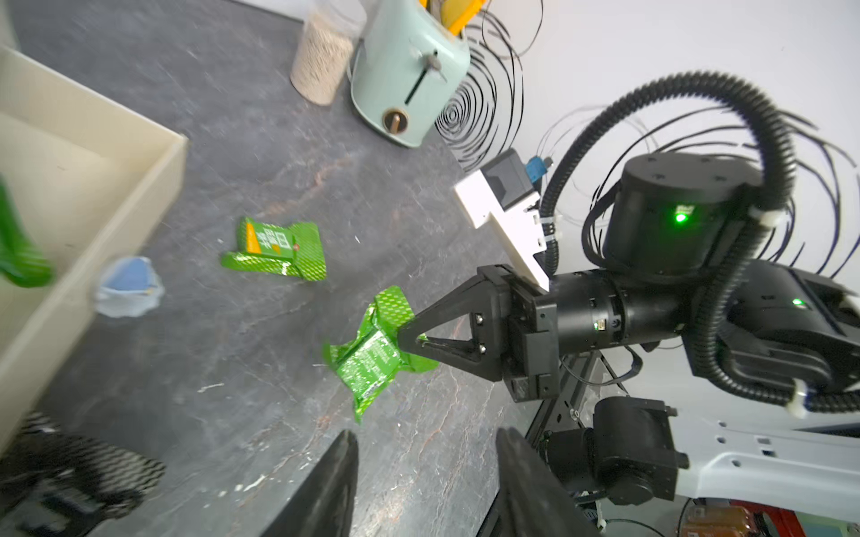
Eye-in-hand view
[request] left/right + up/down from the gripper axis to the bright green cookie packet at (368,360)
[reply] left by 1.7 in; down by 2.6 in
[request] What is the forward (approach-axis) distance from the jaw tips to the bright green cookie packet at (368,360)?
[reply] 4.2 in
